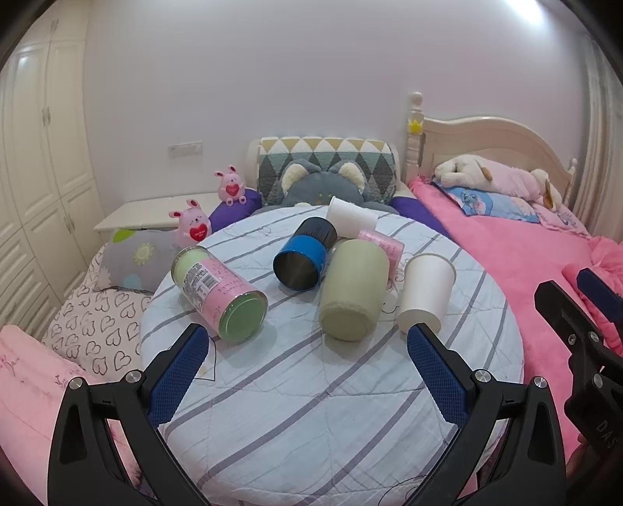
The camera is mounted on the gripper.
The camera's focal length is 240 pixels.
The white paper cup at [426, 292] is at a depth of 0.237 metres.
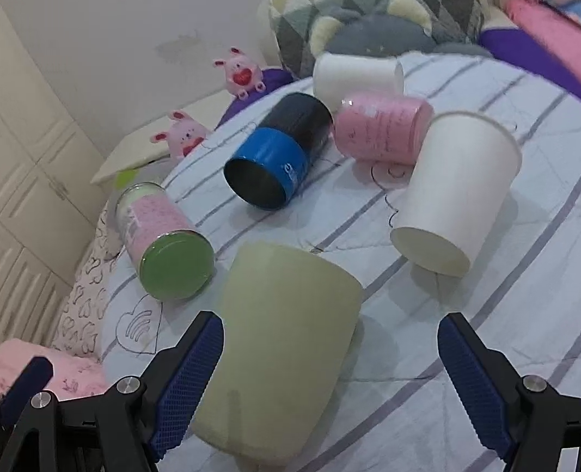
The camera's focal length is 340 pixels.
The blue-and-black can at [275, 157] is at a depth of 0.270 metres.
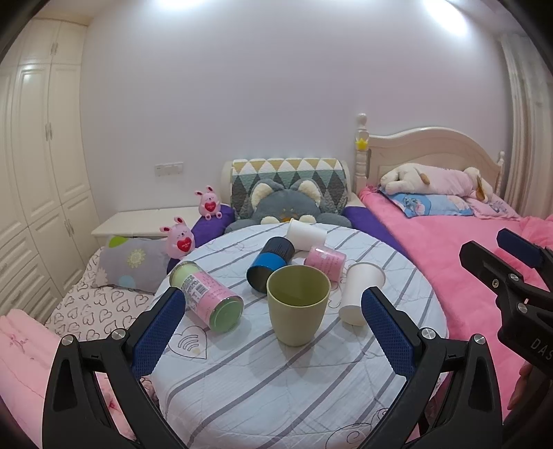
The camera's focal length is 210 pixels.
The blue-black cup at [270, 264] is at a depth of 0.356 metres.
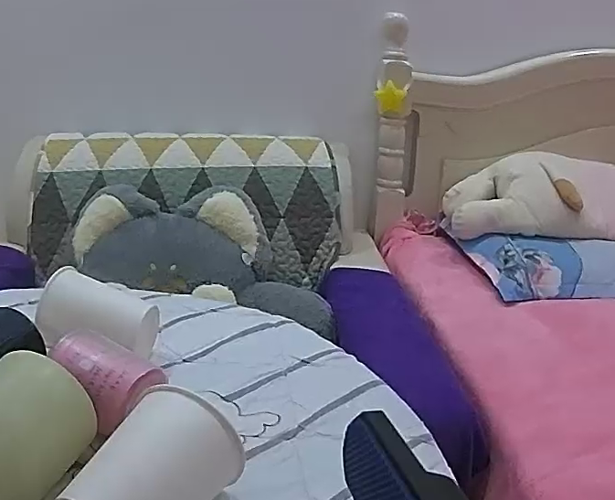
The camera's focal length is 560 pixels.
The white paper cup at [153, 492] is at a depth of 0.240 metres.
